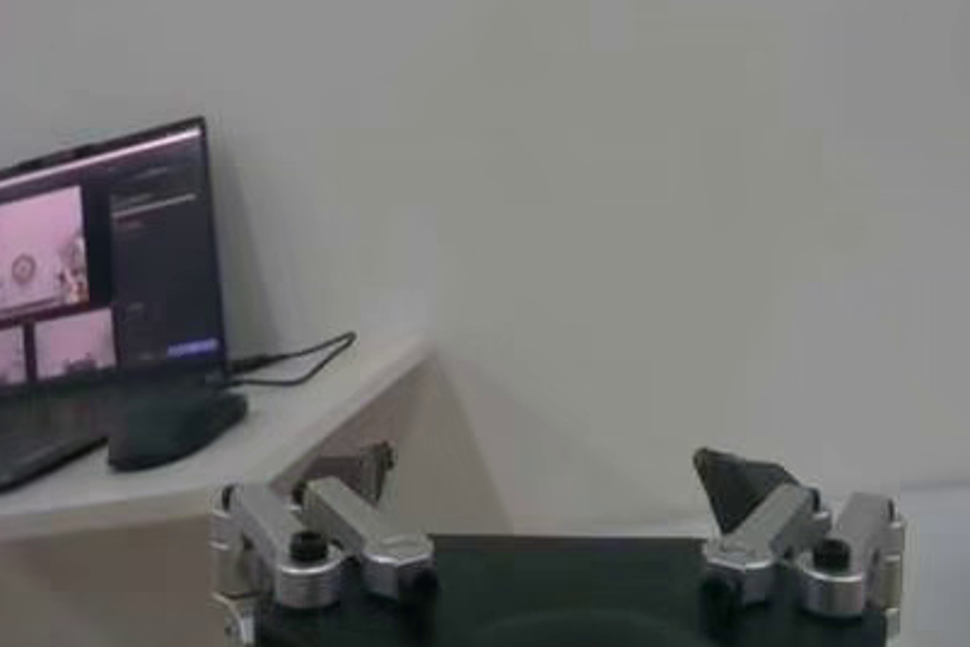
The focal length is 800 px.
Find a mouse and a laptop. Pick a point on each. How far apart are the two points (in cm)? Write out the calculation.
Mouse: pixel (162, 430), depth ≈ 49.0 cm
Laptop: pixel (76, 307), depth ≈ 77.3 cm
Gap in the image plane ≈ 22.1 cm
Depth gap = 77.3 − 49.0 = 28.3 cm
Distance = √(gap in the image plane² + depth gap²) = √(22.1² + 28.3²) = 35.9 cm
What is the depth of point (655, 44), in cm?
68.1
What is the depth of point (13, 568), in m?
0.889
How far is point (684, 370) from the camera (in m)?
0.712
